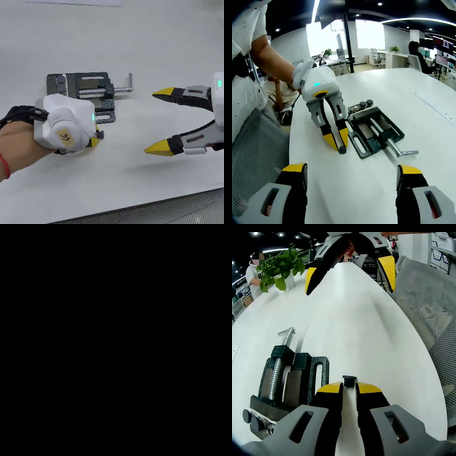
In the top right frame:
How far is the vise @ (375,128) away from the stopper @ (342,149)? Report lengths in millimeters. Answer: 98 mm
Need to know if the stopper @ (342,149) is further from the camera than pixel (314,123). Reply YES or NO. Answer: NO
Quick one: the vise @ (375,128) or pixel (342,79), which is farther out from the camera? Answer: pixel (342,79)
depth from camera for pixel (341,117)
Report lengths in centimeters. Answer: 23.7 cm
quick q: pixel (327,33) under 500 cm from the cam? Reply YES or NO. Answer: YES
